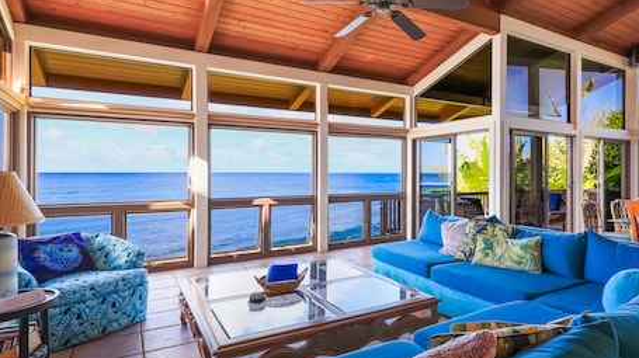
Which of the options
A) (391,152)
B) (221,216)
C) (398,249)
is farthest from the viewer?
(391,152)

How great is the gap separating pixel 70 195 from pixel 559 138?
7214 millimetres

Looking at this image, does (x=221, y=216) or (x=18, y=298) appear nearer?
(x=18, y=298)

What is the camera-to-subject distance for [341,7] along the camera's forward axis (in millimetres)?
5271

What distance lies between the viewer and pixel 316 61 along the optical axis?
20.9ft

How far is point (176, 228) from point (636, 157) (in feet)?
27.9

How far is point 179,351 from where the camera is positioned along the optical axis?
3001 mm

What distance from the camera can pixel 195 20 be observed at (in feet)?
17.4

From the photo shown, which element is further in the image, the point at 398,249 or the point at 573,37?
the point at 573,37

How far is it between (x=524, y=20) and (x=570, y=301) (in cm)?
492

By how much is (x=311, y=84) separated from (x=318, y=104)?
1.10ft

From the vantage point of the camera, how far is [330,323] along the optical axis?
229cm

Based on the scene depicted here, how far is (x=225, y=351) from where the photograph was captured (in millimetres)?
2011

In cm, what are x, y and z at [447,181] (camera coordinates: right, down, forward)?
(230, 5, 667)

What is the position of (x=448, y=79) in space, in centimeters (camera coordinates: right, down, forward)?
(225, -171, 650)

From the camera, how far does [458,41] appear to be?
20.0ft

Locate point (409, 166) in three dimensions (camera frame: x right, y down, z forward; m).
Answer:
(1.74, -0.24, 7.22)

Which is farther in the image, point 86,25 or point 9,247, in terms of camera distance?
point 86,25

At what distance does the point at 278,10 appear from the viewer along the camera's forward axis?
5.28 metres

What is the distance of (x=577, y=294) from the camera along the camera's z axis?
2403 millimetres

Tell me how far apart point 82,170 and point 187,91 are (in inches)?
64.4

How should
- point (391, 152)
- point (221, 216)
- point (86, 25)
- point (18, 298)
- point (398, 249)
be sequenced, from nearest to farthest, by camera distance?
point (18, 298) < point (398, 249) < point (86, 25) < point (221, 216) < point (391, 152)

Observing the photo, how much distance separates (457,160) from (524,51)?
6.63 feet
